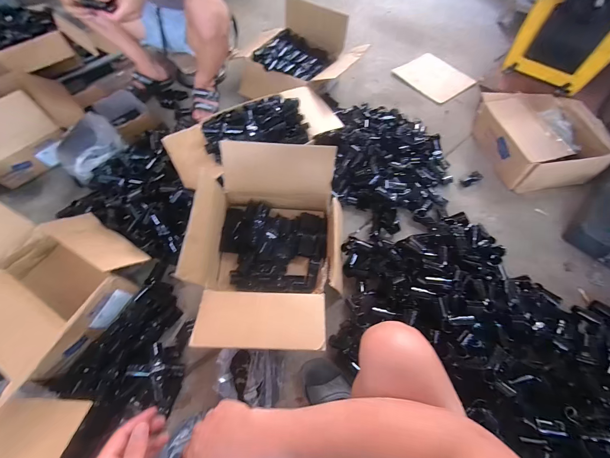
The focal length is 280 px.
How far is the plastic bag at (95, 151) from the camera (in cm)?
94.9
